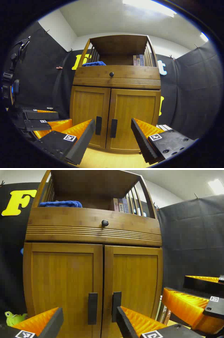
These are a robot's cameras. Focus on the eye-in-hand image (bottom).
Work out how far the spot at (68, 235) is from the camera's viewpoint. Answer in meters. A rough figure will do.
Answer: 0.37 meters, roughly.
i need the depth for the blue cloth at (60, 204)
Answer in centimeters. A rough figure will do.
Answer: About 41 centimeters from the camera.
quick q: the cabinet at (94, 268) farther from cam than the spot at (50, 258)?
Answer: Yes.
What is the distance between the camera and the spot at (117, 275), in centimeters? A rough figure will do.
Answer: About 42 centimeters from the camera.
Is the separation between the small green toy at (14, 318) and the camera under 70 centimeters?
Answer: Yes.
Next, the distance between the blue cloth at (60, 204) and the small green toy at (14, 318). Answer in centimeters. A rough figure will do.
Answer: Looks like 66 centimeters.
